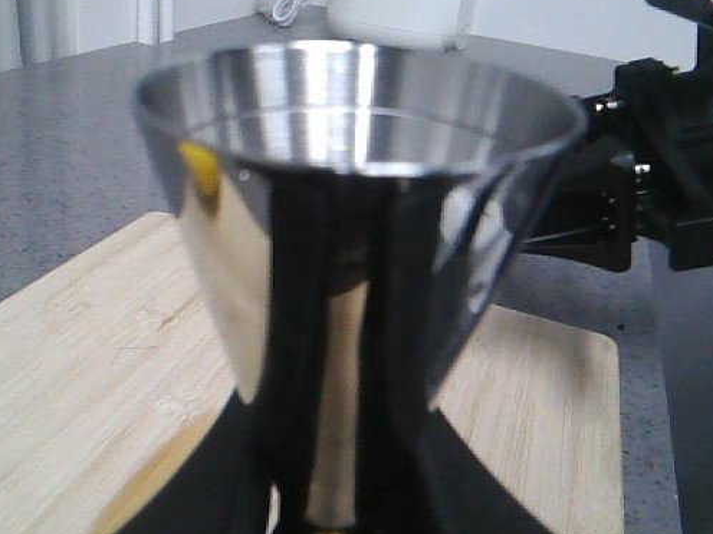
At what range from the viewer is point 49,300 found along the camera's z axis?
33.2cm

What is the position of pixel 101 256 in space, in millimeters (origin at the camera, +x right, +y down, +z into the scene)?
(-136, -6, 374)

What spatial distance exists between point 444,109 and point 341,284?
54 mm

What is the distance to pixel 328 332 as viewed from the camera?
0.068m

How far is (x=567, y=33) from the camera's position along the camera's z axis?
1.237 m

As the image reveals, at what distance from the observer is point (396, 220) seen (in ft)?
0.198

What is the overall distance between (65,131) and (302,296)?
57.8 centimetres

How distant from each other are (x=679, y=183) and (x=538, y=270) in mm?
210

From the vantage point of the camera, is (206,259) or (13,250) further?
(13,250)

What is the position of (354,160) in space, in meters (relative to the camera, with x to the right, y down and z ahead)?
(0.000, -0.017, 0.115)

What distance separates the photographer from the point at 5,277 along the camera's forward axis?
37.6 cm

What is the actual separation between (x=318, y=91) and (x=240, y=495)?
0.062m

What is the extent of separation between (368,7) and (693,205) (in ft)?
2.645

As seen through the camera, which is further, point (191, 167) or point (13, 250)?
point (13, 250)

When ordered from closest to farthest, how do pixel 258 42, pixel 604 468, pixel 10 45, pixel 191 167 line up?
pixel 191 167
pixel 604 468
pixel 10 45
pixel 258 42

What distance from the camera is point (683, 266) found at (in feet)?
0.872

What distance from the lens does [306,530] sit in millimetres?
77

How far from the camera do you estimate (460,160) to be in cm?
10.9

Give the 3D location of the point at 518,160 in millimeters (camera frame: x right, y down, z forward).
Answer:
(15, -10, 64)

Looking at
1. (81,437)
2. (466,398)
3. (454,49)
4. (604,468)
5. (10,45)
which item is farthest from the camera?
(454,49)

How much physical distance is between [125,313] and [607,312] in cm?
28.4

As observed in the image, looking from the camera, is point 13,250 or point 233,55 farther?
point 13,250

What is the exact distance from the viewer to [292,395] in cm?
7.4
